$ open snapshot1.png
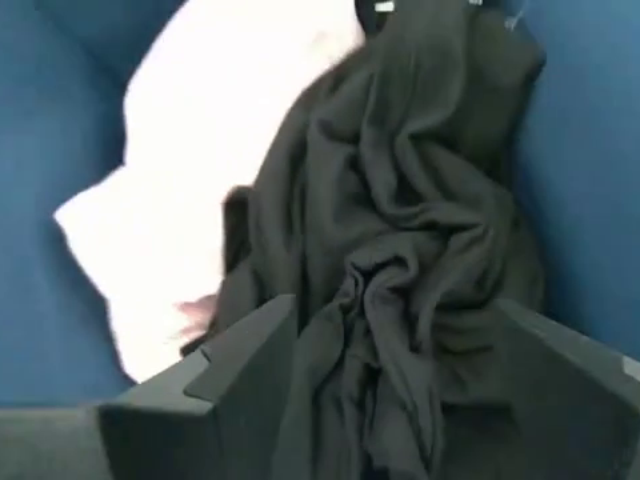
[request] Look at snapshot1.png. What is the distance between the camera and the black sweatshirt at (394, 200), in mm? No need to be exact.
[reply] Approximately 206 millimetres
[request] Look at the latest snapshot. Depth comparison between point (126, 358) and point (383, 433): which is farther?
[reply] Point (126, 358)
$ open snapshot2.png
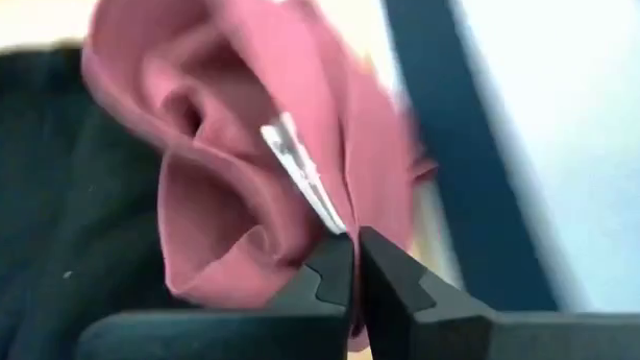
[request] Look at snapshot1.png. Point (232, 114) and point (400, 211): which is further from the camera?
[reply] Point (232, 114)
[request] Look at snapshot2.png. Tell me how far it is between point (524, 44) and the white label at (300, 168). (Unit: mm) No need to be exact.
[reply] Approximately 123 millimetres
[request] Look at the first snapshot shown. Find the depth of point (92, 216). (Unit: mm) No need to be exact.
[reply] Approximately 245 millimetres
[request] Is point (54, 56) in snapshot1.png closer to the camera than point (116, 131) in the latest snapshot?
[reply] No
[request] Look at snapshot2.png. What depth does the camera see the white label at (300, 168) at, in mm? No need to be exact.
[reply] Approximately 96 millimetres
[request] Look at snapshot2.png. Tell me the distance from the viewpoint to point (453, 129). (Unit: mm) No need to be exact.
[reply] Approximately 192 millimetres
